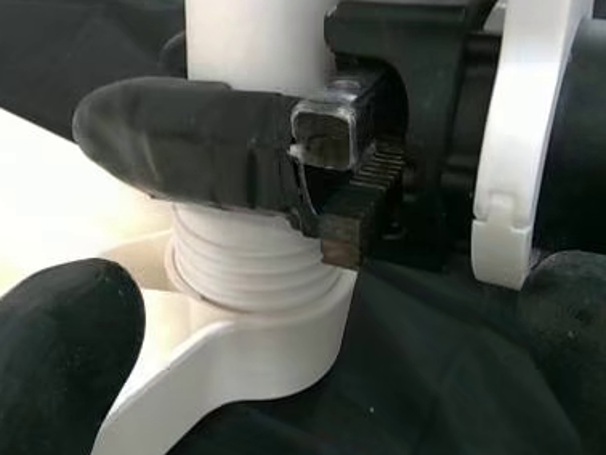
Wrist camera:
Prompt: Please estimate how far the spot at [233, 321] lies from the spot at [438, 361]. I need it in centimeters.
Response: Roughly 9.4 cm in a straight line.

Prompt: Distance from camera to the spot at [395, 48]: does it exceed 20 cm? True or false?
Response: False

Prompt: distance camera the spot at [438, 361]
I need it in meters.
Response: 0.243 m from the camera.

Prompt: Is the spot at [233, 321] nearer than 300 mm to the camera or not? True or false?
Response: True

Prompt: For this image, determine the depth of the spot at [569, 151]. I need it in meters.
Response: The spot at [569, 151] sits about 0.108 m away.

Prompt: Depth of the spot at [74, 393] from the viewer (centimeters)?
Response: It's roughly 7.3 cm from the lens.

